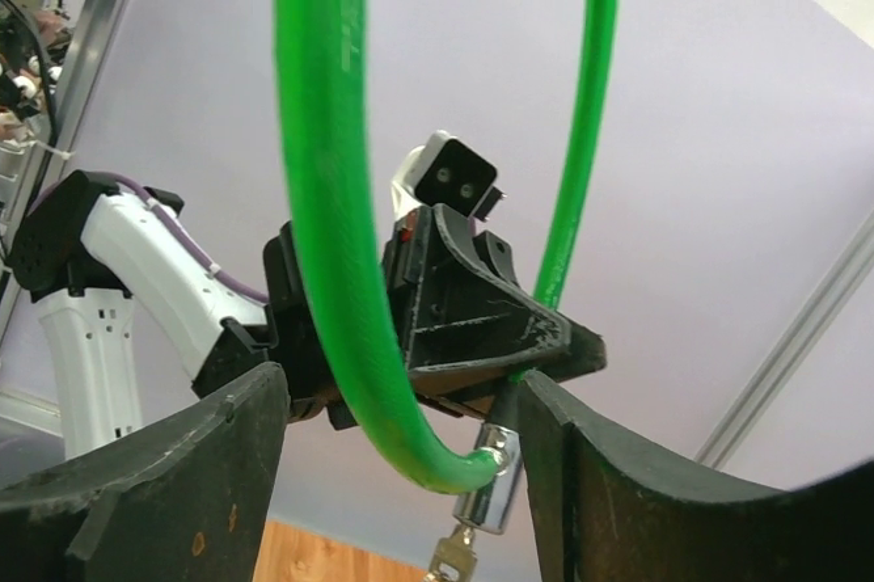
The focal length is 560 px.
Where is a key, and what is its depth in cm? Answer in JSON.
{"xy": [454, 557], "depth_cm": 21.4}
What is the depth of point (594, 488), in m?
0.079
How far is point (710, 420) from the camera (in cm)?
89.7
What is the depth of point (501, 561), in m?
0.921
